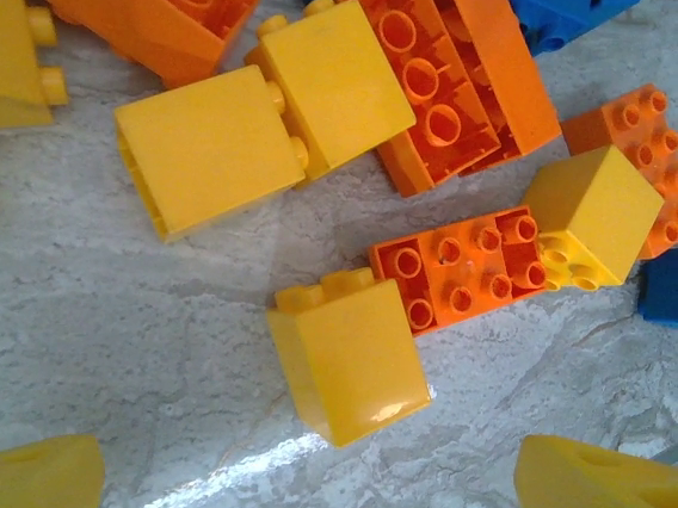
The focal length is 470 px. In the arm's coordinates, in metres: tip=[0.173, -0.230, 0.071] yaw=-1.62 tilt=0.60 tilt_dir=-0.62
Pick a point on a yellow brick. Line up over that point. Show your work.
Yellow brick: at (349, 357)
Going straight down, the gripper lands at: (244, 405)
Error right in the picture ≈ 0.021 m
Error up in the picture ≈ 0.017 m
Picture right, in the arm's axes = (cos(yaw), sin(yaw)) = (cos(-1.62), sin(-1.62)) = (-0.049, -0.999)
Picture up, in the arm's axes = (-sin(yaw), cos(yaw)) = (0.999, -0.049)
Move = error right * picture right + error up * picture up = 0.021 * (-0.049, -0.999) + 0.017 * (0.999, -0.049) = (0.016, -0.022) m
Goal = tip + move = (0.173, -0.230) + (0.016, -0.022) = (0.189, -0.252) m
Distance to move = sqrt(0.016^2 + (-0.022)^2) = 0.027 m
Already lined up (within 0.02 m)? 0.027 >= 0.02, so no
